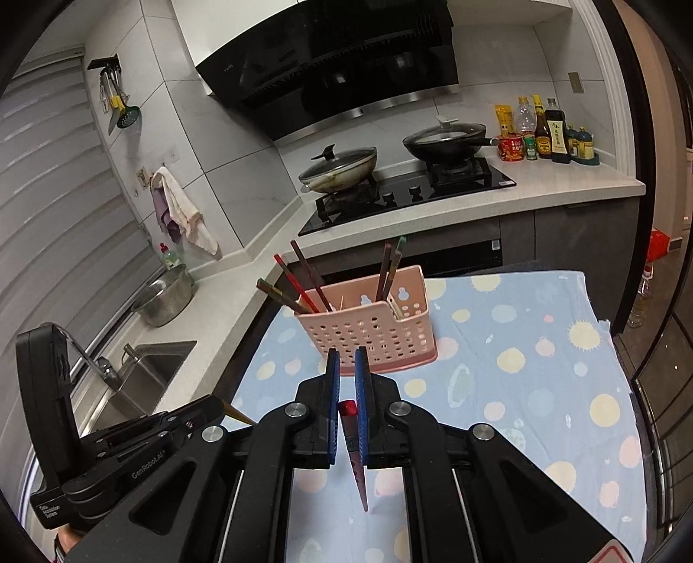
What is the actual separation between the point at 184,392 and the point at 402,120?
1270 mm

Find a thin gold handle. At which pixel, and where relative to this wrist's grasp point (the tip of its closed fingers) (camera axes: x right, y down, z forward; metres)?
(236,415), offset (-0.098, 0.071, 0.072)

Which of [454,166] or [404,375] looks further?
[454,166]

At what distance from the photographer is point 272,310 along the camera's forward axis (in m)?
0.739

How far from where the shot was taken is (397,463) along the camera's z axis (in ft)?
0.210

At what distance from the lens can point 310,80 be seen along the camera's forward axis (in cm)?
81.5

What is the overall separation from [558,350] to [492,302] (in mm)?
163

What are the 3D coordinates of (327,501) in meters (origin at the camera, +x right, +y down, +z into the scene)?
(-0.027, 0.274, 0.271)

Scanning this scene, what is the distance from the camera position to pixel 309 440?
0.068m

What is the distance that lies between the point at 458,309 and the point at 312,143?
1086 mm

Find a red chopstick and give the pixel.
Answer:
[355, 459]

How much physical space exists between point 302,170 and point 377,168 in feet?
1.255

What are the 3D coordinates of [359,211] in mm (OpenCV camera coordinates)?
(38, -278, 903)

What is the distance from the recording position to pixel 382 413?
0.255 feet

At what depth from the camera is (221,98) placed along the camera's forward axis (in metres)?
0.754

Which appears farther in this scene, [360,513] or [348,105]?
[348,105]

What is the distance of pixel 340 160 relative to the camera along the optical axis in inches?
35.15

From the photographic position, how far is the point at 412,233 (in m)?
0.743
